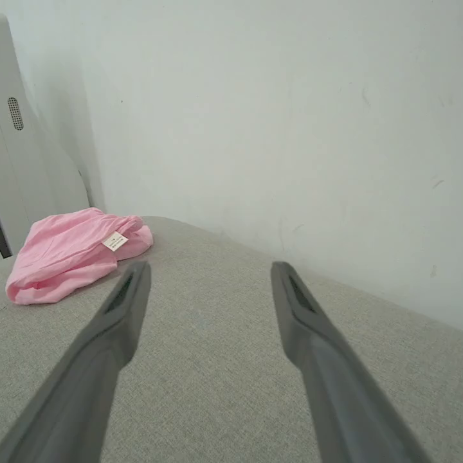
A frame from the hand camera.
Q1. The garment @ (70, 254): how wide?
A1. 18.1 centimeters.

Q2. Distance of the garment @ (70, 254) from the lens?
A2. 39.9 centimeters.

